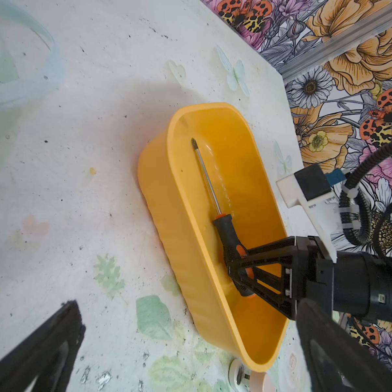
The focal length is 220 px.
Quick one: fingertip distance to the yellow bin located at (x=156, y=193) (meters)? Close to 0.122 metres.
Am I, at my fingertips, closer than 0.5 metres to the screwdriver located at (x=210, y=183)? Yes
